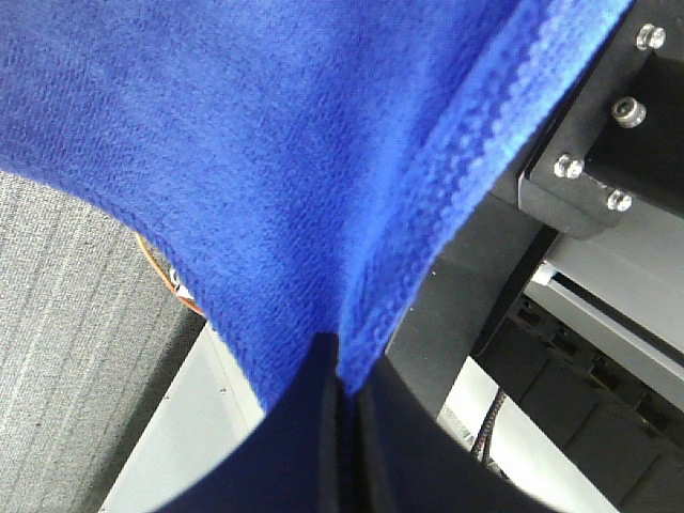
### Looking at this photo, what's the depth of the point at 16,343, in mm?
957 mm.

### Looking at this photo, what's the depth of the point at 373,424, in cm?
8.0 cm.

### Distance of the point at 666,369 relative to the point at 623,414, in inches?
2.4 in.

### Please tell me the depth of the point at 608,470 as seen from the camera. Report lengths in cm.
24.4 cm.

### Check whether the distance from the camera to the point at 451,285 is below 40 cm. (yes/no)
Yes.

